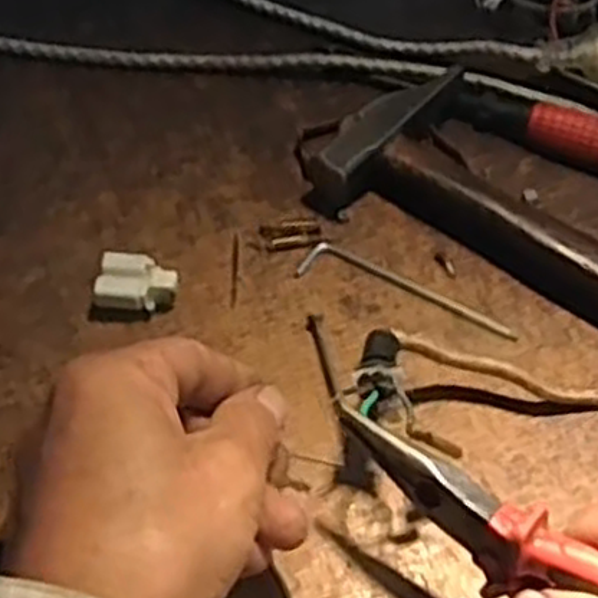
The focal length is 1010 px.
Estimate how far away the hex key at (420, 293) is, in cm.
43.9
